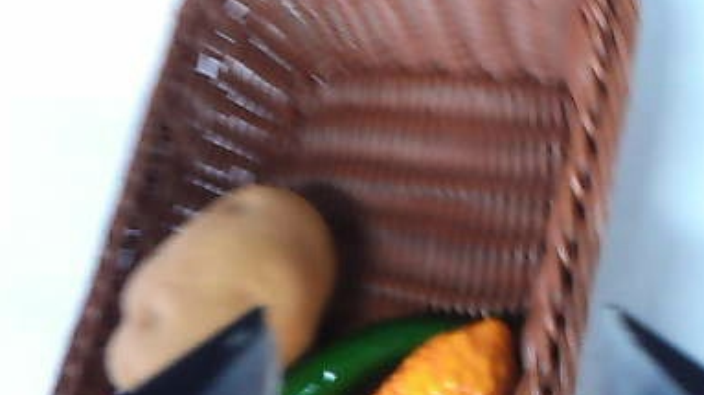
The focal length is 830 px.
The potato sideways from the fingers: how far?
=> Left 6.4 cm
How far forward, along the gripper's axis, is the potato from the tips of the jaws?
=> 15.8 cm
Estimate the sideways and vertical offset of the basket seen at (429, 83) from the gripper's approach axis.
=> Left 0.4 cm, down 2.2 cm
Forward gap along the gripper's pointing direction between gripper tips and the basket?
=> 23.7 cm
